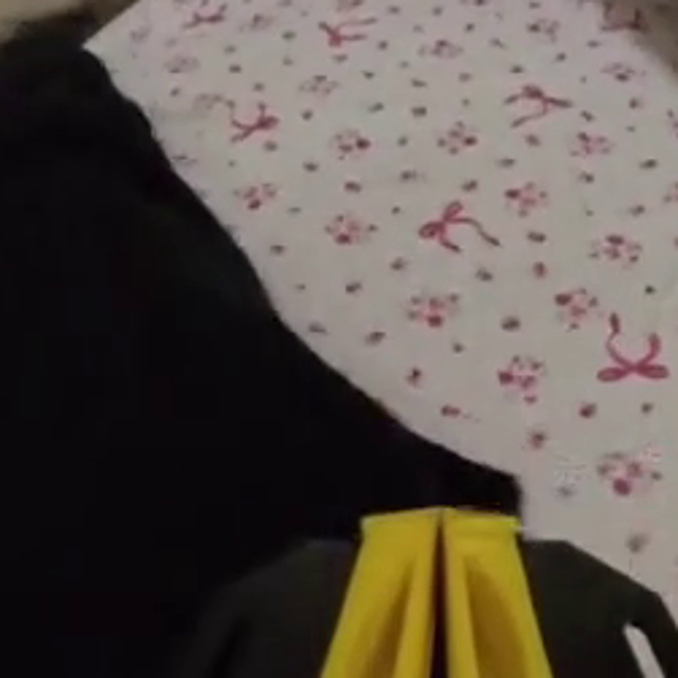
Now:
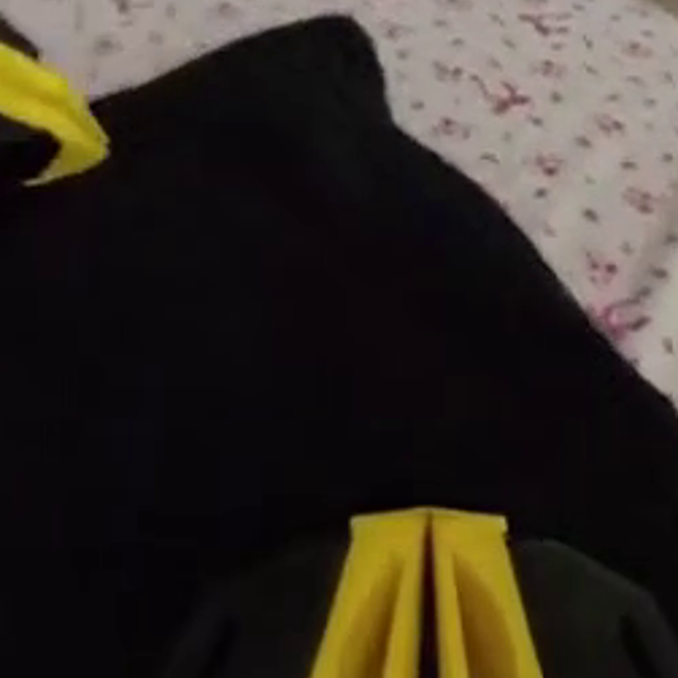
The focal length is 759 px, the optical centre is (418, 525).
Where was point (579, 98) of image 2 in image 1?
out of view
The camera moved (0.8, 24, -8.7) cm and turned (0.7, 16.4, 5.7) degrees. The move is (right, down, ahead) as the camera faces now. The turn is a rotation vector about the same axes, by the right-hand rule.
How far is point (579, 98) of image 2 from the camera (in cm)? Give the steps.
In image 1: out of view, so can't triangulate
Depth by eye ≈ 34.7 cm
